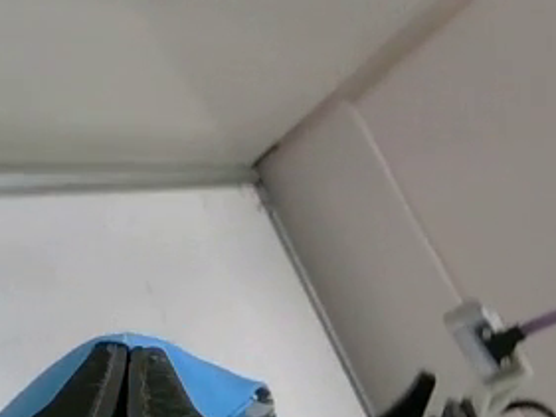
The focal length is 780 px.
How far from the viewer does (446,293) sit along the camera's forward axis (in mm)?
956

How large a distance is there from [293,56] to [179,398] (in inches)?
30.33

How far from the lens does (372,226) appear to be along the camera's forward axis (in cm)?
100.6

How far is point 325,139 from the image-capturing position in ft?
3.417

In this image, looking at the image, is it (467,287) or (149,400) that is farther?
(467,287)

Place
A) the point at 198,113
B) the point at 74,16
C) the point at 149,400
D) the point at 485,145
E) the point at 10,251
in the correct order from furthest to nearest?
the point at 485,145, the point at 198,113, the point at 10,251, the point at 74,16, the point at 149,400

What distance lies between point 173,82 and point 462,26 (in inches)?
14.18

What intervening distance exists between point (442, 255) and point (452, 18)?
0.895 ft

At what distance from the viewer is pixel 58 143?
0.755 metres

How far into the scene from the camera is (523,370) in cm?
45.0

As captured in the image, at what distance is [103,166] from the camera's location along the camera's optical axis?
2.734 feet

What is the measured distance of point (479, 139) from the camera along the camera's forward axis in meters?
0.929

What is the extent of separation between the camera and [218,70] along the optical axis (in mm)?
795

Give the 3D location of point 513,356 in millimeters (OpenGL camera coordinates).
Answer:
(132, -85, -459)

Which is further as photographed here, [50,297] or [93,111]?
[93,111]

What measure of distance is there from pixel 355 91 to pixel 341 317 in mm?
288

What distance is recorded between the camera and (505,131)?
0.913 m

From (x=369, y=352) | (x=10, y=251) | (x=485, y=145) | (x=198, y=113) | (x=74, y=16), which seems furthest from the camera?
(x=369, y=352)

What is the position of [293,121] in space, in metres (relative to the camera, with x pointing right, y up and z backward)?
(0.017, 0.110, -1.021)

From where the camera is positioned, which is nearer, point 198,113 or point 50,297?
point 50,297

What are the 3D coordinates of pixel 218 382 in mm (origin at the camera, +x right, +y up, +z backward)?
(-12, -36, -157)

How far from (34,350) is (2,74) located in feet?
0.762

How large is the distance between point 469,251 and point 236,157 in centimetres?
31.4
